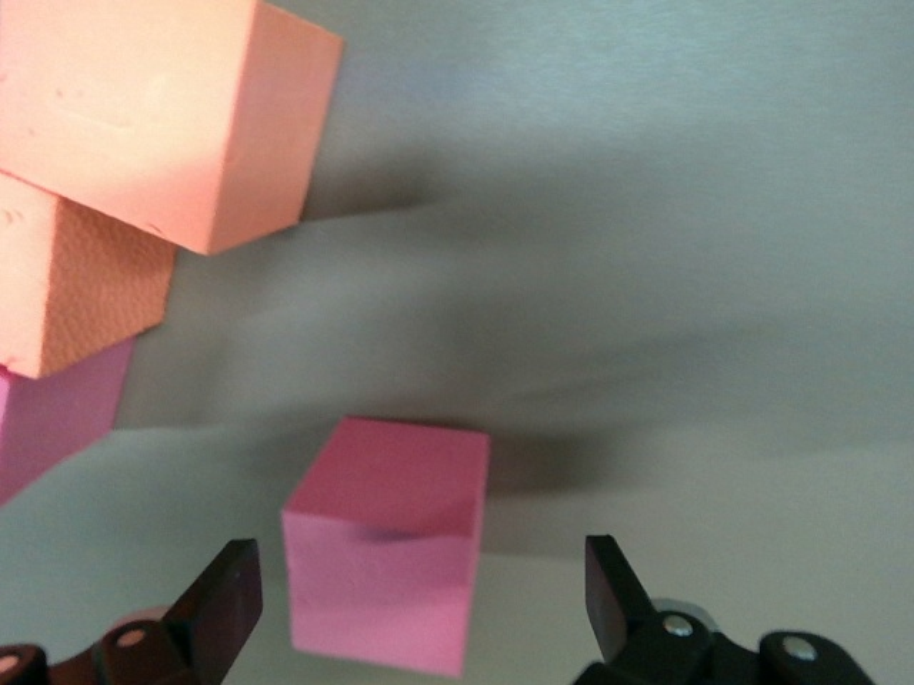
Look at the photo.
- How far off is the orange block near (x=169, y=114) from the hand's fingertips?
A) 133 mm B) 194 mm
- A) 133 mm
- Compute the lateral displacement of the pink block near (x=382, y=520) from the center of the fingertips. Report lengths in mm.
- Left: 13 mm.
- How far in front of the end effector tip, along its axis, is the pink block near (x=382, y=520)? Report lengths in mm.
- 7 mm.
- Using the camera on my hand, how far up or down is the pink block near (x=382, y=520) from where I point? Report lengths in mm.
- Up: 5 mm.
